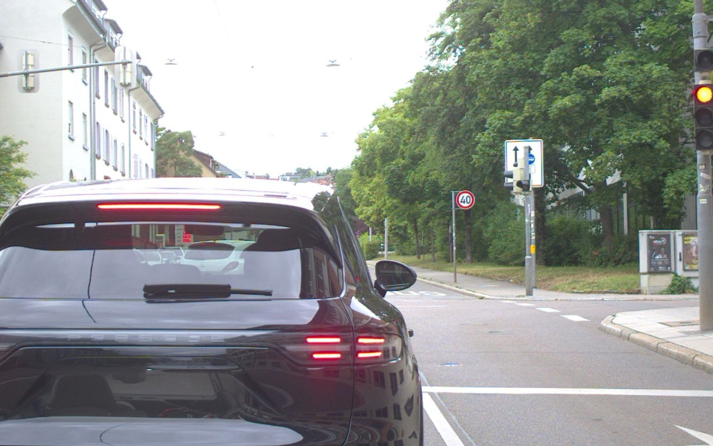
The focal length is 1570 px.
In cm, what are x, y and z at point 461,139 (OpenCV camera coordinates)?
(369, -293, 5548)

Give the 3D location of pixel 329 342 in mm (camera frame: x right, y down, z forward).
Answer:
(-92, 411, 5428)

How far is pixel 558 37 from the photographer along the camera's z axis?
44.2 m

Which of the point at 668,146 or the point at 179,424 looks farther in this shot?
the point at 668,146

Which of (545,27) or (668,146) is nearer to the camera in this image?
(668,146)

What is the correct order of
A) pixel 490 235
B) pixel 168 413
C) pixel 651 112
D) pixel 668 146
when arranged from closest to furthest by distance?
pixel 168 413 < pixel 668 146 < pixel 651 112 < pixel 490 235

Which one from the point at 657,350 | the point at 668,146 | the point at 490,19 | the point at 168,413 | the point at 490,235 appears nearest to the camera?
the point at 168,413

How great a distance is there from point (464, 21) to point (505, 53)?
29.1 feet

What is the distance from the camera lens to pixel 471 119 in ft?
185

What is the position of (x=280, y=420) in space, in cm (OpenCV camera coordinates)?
(-26, 66, 528)

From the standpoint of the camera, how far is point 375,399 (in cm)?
539

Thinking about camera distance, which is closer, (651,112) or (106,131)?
(651,112)

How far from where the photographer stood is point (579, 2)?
139ft

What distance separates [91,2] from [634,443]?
60369 mm

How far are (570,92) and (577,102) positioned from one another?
4.81ft

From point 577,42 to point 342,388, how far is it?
130 ft

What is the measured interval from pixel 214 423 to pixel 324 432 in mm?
370

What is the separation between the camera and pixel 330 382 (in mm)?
5343

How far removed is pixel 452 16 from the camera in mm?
60859

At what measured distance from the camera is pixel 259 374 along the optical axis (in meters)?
5.36

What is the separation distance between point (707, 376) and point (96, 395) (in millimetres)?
11519

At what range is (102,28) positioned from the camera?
242ft

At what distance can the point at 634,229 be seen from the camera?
51786 mm
